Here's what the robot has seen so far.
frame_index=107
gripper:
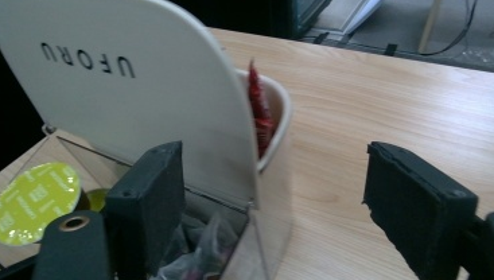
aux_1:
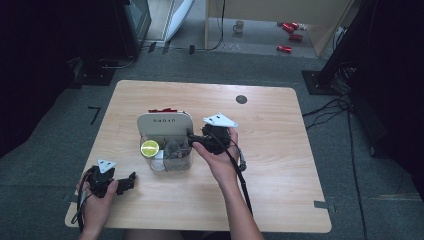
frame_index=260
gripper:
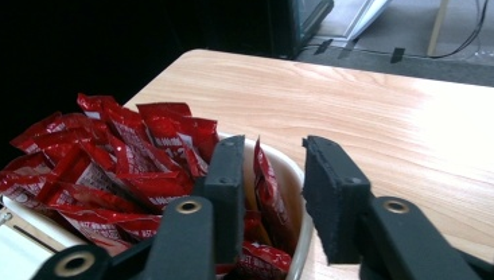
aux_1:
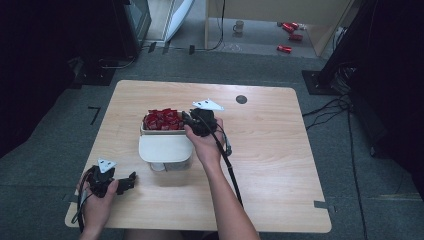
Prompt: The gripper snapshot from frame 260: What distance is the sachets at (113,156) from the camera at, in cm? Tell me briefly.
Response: Around 13.9 centimeters.

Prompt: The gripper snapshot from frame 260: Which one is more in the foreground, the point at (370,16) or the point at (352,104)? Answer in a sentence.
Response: The point at (352,104) is closest.

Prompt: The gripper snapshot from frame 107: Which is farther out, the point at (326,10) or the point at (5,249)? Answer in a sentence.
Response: The point at (326,10) is further away.

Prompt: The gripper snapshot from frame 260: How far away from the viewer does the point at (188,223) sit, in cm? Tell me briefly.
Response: Somewhere near 6.2 centimeters.

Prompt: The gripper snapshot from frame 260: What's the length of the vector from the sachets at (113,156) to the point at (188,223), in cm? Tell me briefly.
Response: Roughly 9.3 centimeters.

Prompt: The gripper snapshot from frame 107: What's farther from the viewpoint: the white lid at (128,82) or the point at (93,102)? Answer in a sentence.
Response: It would be the point at (93,102).

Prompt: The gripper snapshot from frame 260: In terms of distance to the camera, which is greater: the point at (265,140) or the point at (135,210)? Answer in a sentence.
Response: The more distant is the point at (265,140).

